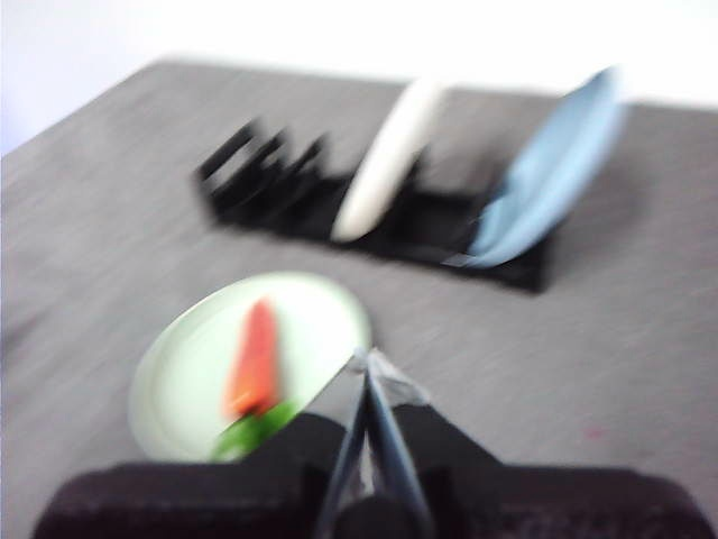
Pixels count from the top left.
**Question:** Where along the depth axis is pixel (227,334), counting from the camera? Answer in a sentence.
**Answer:** That's 50.6 cm.

**Question:** camera to pixel (458,284) distance pls
Answer in a sentence.
**Answer:** It's about 51.7 cm away.

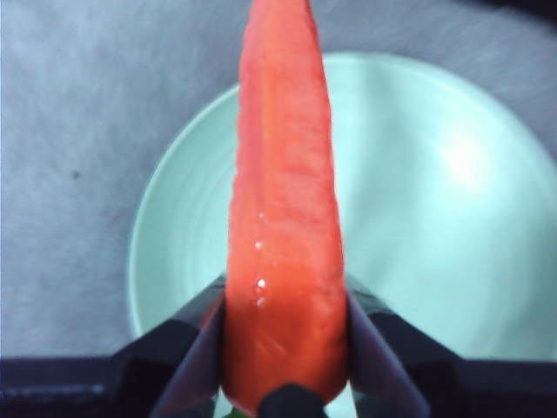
**Question:** Where along the depth axis is pixel (284,217), counting from the camera? Answer in a sentence.
**Answer:** That's 10.6 cm.

**Question:** camera to pixel (266,389) distance pls
Answer in a sentence.
**Answer:** It's about 9.3 cm away.

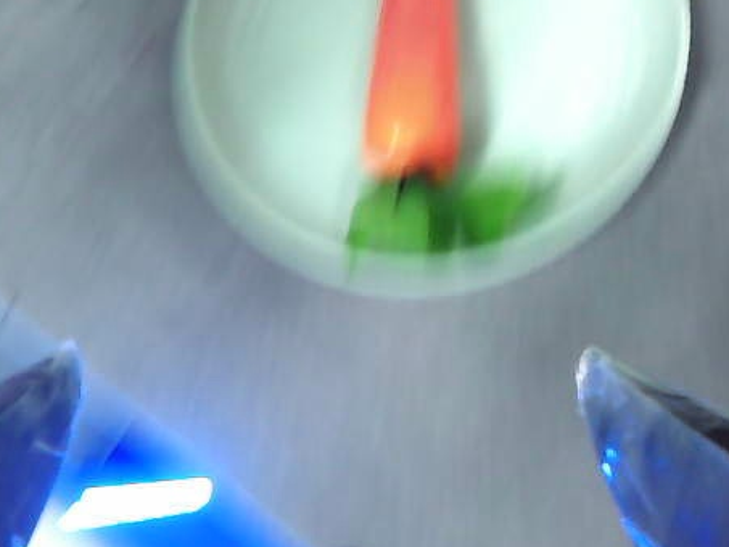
**Question:** Where along the depth axis is pixel (182,227), counting from the camera? Answer in a sentence.
**Answer:** That's 31.7 cm.

**Question:** camera to pixel (718,73) distance pls
Answer in a sentence.
**Answer:** It's about 28.6 cm away.

